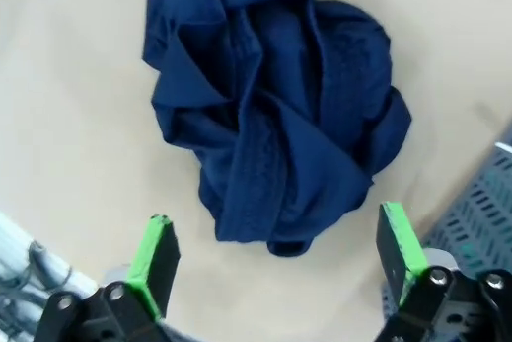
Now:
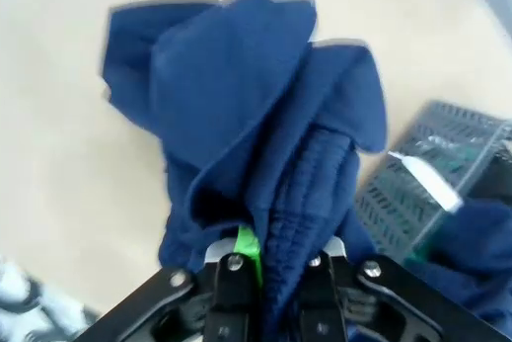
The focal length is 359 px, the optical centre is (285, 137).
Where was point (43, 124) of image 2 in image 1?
[91, 121]
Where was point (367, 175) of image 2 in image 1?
[471, 174]
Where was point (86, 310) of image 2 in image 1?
hidden
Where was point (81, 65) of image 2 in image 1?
[123, 56]
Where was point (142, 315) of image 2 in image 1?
on the gripper
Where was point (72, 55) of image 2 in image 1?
[113, 46]
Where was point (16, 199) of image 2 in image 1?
[70, 201]
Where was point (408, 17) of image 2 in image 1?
out of view
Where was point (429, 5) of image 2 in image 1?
out of view
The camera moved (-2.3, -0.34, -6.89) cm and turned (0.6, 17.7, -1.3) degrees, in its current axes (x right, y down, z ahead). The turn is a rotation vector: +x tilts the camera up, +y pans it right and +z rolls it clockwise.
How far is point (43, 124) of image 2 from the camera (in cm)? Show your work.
Match in image 1: (91, 121)
Lens distortion: too large to triangulate
Depth by eye ≈ 30.1 cm
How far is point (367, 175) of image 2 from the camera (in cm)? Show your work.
Match in image 1: (471, 174)
Lens distortion: too large to triangulate
Depth by eye ≈ 40.1 cm
